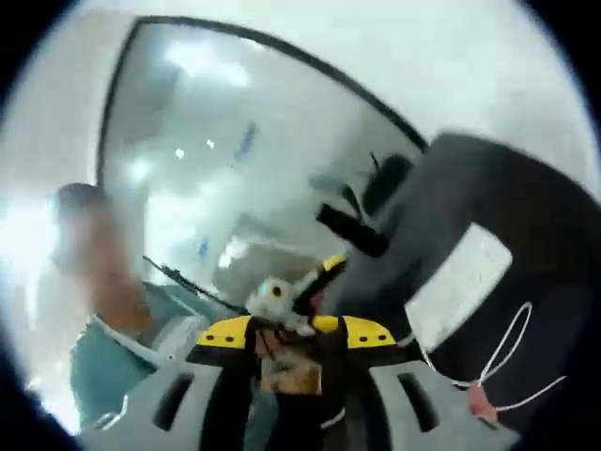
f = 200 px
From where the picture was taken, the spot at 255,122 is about 71.1 cm away.
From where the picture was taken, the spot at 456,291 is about 22.2 cm away.
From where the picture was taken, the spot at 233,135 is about 74.1 cm away.
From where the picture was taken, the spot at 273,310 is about 33.2 cm away.
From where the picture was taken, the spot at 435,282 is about 28.4 cm away.
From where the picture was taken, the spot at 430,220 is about 39.4 cm away.
